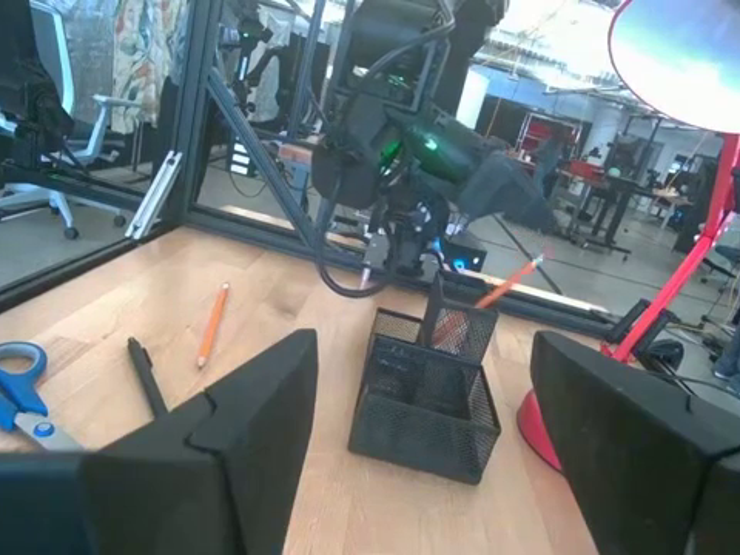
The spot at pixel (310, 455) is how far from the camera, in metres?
Around 0.377 metres
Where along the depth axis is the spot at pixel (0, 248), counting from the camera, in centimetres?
Around 247.9 centimetres
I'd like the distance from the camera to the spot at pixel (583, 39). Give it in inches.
Around 161.0 inches
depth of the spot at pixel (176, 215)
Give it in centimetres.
Around 78.2 centimetres
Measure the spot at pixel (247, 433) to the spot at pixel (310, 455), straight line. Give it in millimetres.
Around 329 millimetres
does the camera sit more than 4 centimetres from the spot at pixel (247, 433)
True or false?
True
